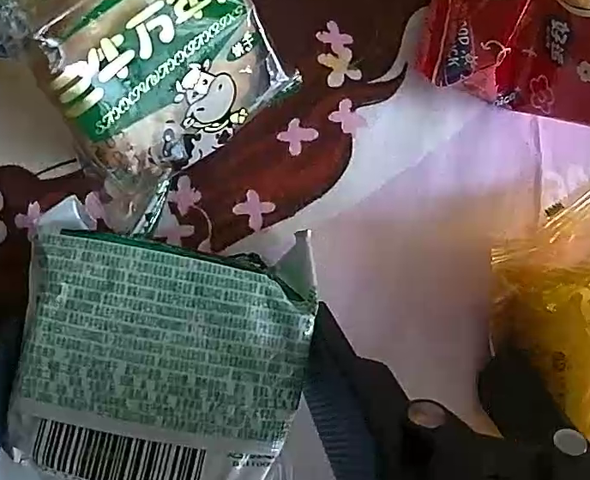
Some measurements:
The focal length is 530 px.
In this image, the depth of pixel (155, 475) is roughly 9.7 centimeters.
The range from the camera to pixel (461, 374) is 15.3 centimeters.
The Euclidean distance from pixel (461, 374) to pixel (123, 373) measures 10.3 centimeters.
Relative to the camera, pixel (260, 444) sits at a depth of 10.4 centimeters.
